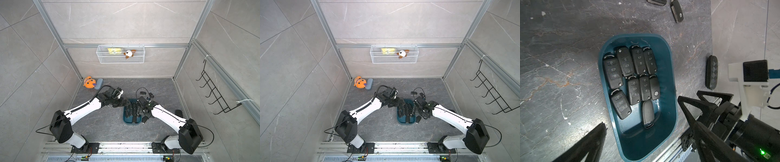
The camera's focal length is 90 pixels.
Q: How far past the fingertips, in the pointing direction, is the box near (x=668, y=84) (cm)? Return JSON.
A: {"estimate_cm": 15.5}
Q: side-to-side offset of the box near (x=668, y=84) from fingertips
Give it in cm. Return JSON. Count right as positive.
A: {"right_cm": 5.1}
